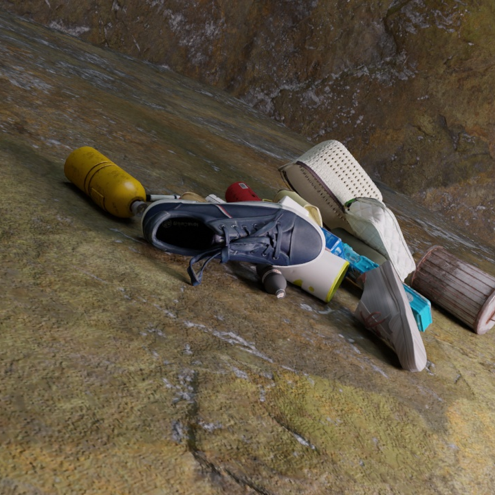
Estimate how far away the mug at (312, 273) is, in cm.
112.5
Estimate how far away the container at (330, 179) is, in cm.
152.2
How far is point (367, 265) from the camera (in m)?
1.23
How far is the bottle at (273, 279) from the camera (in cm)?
104.4
